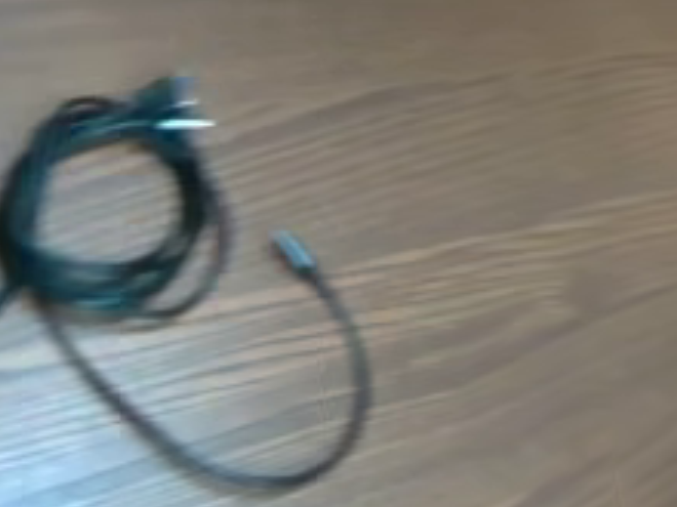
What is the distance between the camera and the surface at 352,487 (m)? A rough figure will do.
0.56 m.
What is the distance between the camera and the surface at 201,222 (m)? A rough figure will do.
0.60 m.
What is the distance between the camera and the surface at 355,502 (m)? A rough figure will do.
0.56 m.
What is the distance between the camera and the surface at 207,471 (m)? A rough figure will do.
0.54 m.
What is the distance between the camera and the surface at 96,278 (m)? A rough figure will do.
0.55 m.
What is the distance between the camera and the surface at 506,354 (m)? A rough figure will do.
0.64 m.
